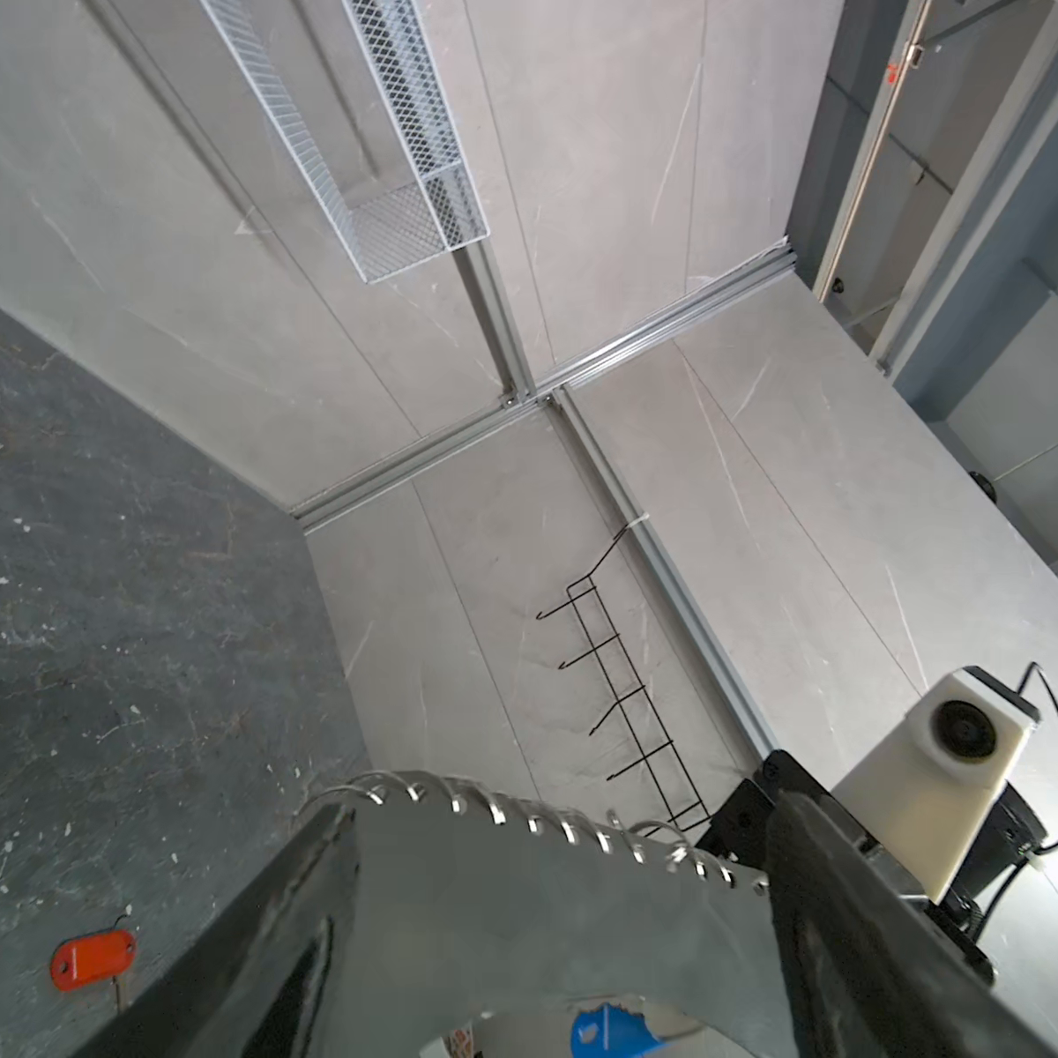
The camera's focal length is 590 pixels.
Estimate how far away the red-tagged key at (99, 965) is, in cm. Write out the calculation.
True span ≈ 4.1 cm
Edge pixels: (52, 956), (127, 971)
Span in pixels = √((127 − 52)² + (971 − 956)²) = 76 px
Distance from the camera = focal length × true span / span in pixels = 590 × 4.1 / 76 = 31.8 cm
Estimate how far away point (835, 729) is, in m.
0.783
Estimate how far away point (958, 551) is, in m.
0.845
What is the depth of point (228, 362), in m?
0.699
